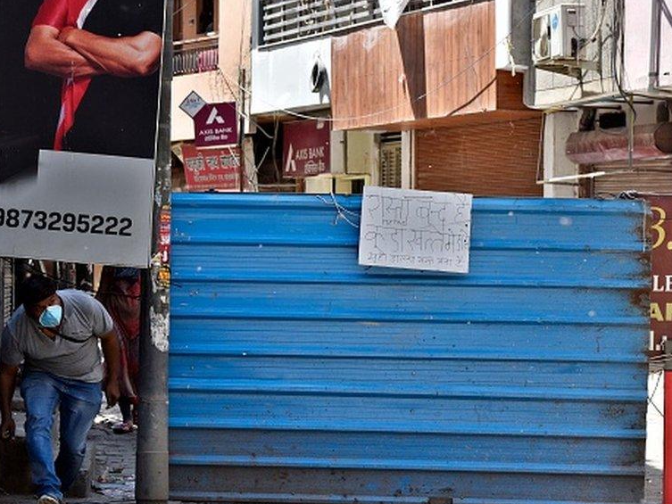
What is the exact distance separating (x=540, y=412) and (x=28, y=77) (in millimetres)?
3416

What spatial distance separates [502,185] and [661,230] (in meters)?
13.7

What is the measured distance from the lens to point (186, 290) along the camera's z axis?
960 centimetres

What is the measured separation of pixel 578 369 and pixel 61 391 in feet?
9.66

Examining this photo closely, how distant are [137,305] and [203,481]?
12.1 ft

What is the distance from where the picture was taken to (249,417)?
379 inches

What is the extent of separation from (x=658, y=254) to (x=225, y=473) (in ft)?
9.56

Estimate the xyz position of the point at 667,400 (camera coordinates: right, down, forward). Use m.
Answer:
(1.89, 0.85, 9.67)

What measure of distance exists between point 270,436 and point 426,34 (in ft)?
47.6

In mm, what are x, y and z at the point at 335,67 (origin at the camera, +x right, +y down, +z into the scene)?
(-14, -2858, 26143)

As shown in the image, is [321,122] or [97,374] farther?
[321,122]

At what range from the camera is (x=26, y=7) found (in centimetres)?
901

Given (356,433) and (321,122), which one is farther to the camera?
(321,122)

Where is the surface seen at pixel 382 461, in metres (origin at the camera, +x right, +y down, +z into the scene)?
(0.26, 1.19, 9.62)

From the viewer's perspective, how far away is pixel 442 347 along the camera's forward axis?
9589 mm

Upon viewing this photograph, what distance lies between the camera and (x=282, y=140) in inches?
1200

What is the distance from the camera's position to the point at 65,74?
29.7 feet

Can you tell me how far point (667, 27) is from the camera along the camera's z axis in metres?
18.1

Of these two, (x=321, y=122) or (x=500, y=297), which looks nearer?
(x=500, y=297)

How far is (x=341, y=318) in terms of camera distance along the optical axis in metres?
9.58

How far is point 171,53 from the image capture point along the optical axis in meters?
9.61
